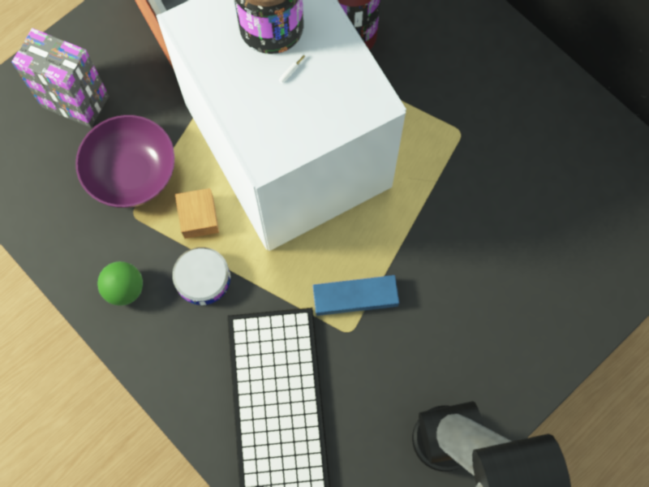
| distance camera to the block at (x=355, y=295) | 141 cm. |
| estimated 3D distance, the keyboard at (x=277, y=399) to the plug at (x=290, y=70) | 48 cm. |
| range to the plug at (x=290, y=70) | 123 cm. |
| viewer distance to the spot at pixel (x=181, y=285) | 140 cm. |
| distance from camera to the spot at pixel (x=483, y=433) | 104 cm. |
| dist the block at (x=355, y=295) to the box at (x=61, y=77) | 54 cm. |
